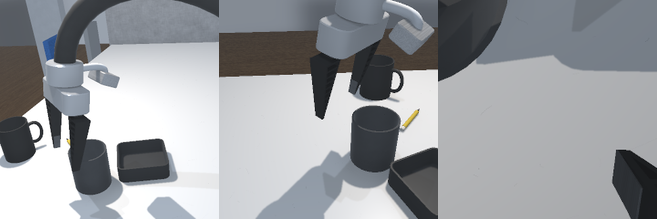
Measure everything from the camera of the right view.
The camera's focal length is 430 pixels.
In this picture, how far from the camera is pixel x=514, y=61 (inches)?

11.1 inches

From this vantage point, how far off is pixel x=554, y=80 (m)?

0.294 metres

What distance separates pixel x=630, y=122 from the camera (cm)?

32.0 centimetres

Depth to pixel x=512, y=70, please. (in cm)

28.6 centimetres

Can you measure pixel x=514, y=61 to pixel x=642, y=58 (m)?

0.084 metres

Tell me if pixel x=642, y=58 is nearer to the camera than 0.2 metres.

no

